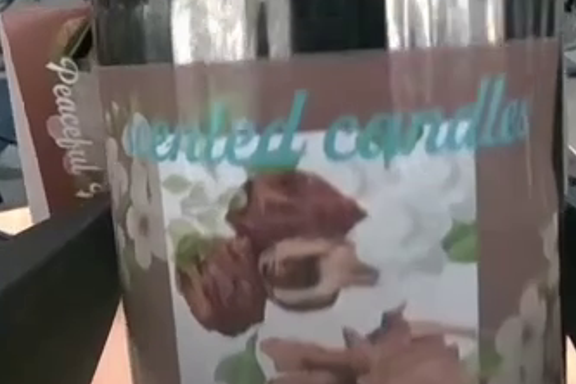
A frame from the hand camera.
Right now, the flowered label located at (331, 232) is 1.6 in from the gripper tips.
